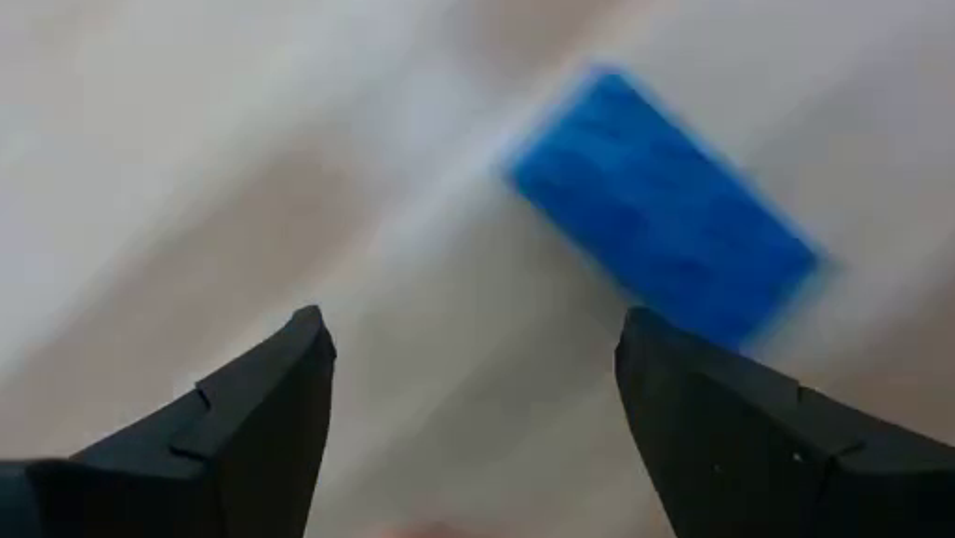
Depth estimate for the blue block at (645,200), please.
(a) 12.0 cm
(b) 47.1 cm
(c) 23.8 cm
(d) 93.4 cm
a
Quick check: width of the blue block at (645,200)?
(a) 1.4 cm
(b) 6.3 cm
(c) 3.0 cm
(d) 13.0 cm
c
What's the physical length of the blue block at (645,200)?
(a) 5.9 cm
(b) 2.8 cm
a
